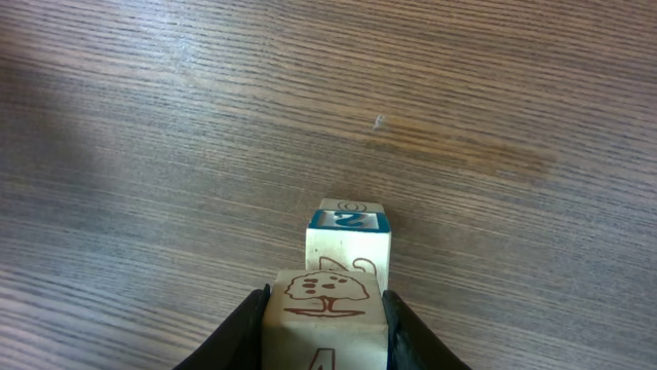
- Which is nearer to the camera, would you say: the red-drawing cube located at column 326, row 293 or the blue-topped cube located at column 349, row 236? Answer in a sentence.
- Out of the red-drawing cube located at column 326, row 293 and the blue-topped cube located at column 349, row 236, closest to the camera is the red-drawing cube.
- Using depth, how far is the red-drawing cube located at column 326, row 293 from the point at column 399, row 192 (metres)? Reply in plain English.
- Straight-line distance, the red-drawing cube located at column 326, row 293 to the point at column 399, row 192: 0.093 m.
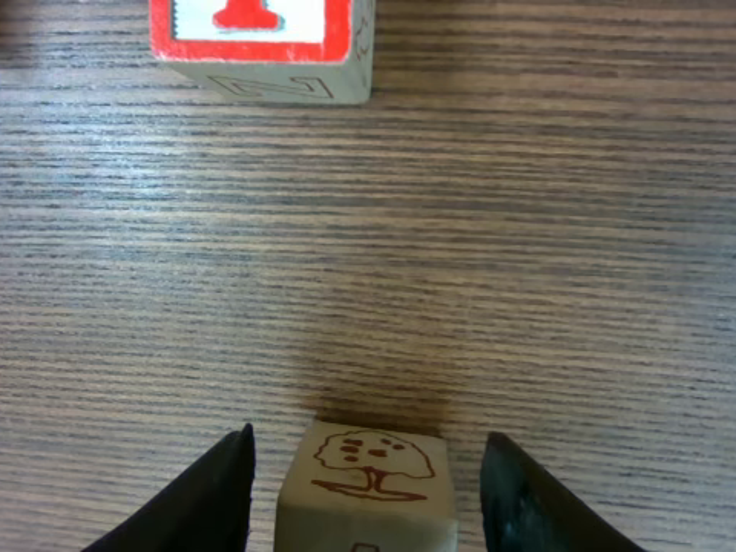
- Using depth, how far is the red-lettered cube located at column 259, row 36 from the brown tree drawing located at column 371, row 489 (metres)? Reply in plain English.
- Straight-line distance, the red-lettered cube located at column 259, row 36 to the brown tree drawing located at column 371, row 489: 0.074 m.
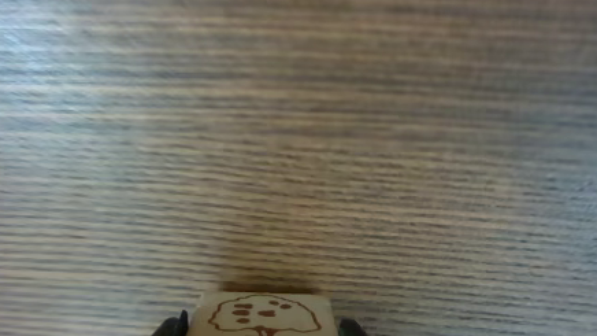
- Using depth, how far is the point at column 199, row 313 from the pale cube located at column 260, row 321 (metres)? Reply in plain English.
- Straight-line distance, the point at column 199, row 313 to the pale cube located at column 260, row 321: 0.013 m.
